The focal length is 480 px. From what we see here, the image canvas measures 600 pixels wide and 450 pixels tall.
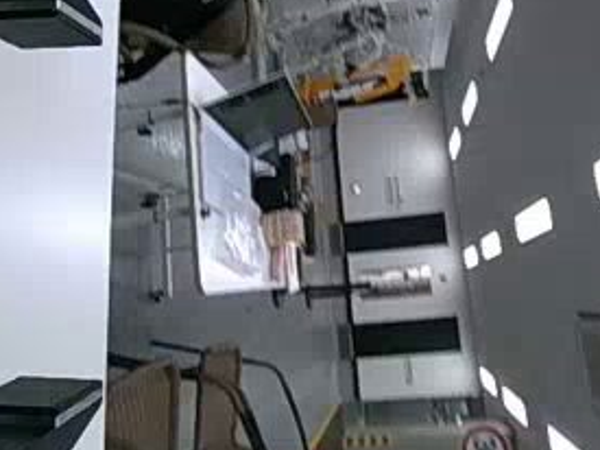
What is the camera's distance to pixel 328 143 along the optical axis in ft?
30.50

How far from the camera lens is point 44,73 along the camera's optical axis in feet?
1.66

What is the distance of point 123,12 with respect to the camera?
1368 mm

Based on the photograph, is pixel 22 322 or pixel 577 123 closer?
pixel 22 322

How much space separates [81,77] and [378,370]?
967.1 centimetres

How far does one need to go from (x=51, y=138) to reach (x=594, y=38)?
3808 millimetres

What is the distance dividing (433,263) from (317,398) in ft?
13.22

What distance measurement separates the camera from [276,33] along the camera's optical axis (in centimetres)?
490.7

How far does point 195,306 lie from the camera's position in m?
2.92

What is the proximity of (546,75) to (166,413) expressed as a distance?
4304 mm

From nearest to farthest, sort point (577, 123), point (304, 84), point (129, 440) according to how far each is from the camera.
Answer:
point (129, 440), point (577, 123), point (304, 84)

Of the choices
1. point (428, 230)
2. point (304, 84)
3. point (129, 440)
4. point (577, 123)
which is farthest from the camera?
point (428, 230)

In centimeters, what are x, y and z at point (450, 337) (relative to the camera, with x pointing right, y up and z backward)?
(301.3, -224.0, -935.1)

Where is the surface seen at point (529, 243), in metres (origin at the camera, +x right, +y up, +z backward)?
(2.651, -0.214, -5.322)

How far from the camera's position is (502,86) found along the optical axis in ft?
18.39

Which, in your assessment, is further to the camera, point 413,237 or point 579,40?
point 413,237

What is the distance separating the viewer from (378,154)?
30.430ft

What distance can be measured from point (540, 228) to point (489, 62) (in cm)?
249.8

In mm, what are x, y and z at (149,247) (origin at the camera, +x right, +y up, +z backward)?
(-760, -114, -2461)

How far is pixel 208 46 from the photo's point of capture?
1548mm

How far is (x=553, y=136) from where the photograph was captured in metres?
4.21

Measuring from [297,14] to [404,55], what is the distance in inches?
73.56

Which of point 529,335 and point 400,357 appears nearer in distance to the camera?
point 529,335
